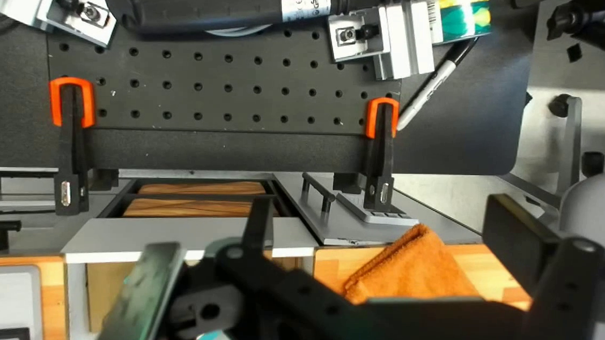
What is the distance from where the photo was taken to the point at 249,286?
96mm

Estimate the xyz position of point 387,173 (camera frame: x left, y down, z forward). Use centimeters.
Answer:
(-7.7, 0.3, 35.2)

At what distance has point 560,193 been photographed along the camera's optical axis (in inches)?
46.64

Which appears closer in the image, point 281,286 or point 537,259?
point 281,286

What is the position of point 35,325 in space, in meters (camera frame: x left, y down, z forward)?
(0.324, 0.189, 0.489)

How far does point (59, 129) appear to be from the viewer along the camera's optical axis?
0.334m

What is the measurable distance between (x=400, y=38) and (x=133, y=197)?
0.677m

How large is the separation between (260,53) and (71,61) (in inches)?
5.89

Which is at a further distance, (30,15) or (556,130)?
(556,130)

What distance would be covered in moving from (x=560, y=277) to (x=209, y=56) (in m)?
0.307

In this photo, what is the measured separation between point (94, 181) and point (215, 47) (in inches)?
6.99

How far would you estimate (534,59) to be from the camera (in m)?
1.193

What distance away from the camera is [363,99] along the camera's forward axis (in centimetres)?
36.9

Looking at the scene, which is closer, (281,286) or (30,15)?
(281,286)

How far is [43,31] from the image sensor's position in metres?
0.315

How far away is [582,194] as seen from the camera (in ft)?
2.459

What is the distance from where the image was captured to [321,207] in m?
0.760

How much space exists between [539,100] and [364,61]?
111.2 cm

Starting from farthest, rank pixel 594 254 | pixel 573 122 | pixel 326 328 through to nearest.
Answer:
pixel 573 122 → pixel 594 254 → pixel 326 328

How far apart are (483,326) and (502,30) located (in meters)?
0.393

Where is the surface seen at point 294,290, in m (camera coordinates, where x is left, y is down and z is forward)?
(0.002, 0.028, 0.090)

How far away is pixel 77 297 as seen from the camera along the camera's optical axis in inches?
21.77

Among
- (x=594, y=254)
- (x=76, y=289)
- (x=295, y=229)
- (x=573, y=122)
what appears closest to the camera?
(x=594, y=254)
